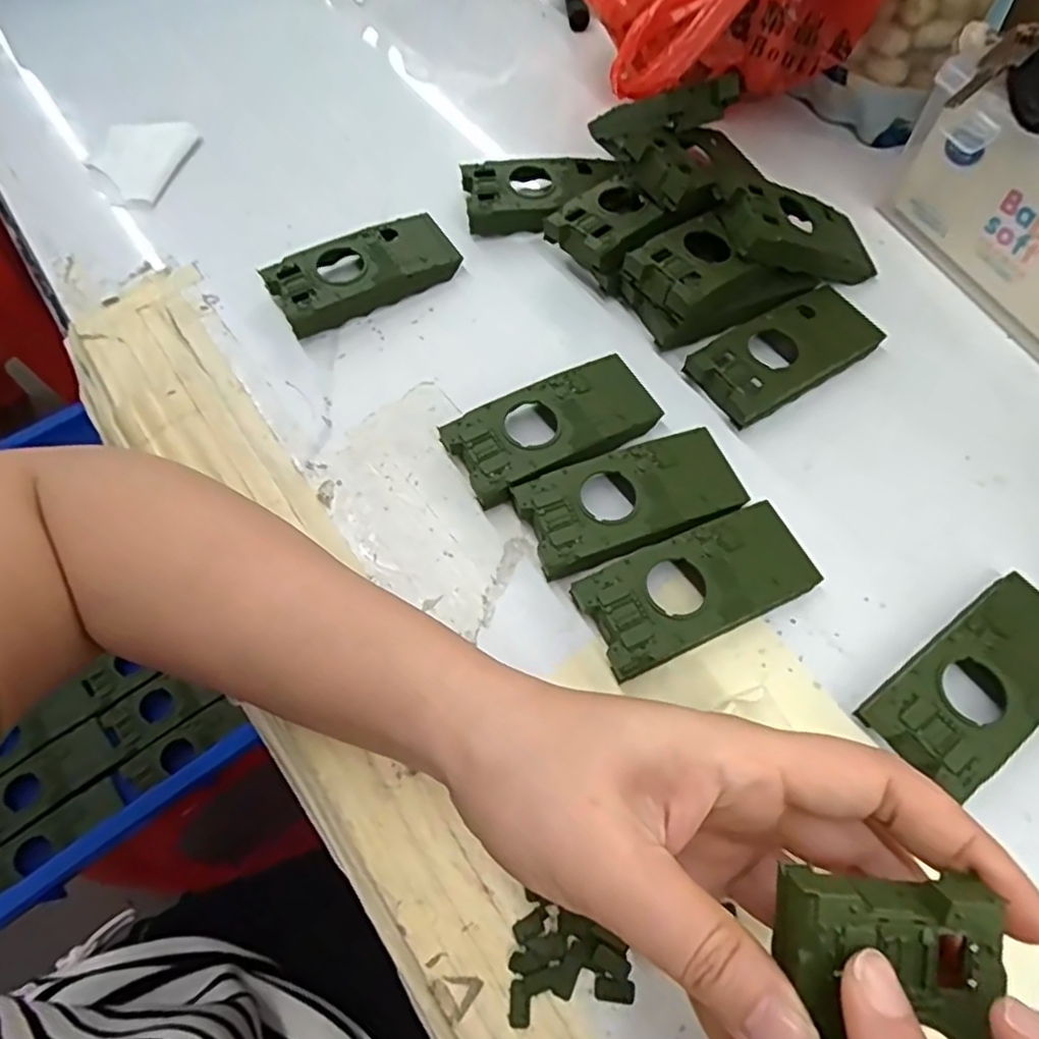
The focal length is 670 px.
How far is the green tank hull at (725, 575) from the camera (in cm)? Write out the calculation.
Edges: (599, 632), (794, 537)
Real size: about 9.6 cm
Size in pixels = sqrt((794 - 599)^2 + (632 - 537)^2) = 217 px
Depth = focal length * real size / size in pixels = 670 * 9.6 / 217 = 29.6 cm
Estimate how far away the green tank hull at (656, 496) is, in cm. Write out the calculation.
Edges: (534, 532), (726, 458)
Real size: about 9.7 cm
Size in pixels = sqrt((726 - 534)^2 + (532 - 458)^2) = 206 px
Depth = focal length * real size / size in pixels = 670 * 9.7 / 206 = 31.5 cm
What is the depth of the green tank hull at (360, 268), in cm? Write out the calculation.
Edges: (278, 306), (445, 236)
Real size: about 10.2 cm
Size in pixels = sqrt((445 - 278)^2 + (306 - 236)^2) = 181 px
Depth = focal length * real size / size in pixels = 670 * 10.2 / 181 = 37.8 cm
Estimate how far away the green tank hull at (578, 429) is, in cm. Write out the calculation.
Edges: (465, 469), (641, 384)
Real size: about 9.7 cm
Size in pixels = sqrt((641 - 465)^2 + (469 - 384)^2) = 195 px
Depth = focal length * real size / size in pixels = 670 * 9.7 / 195 = 33.3 cm
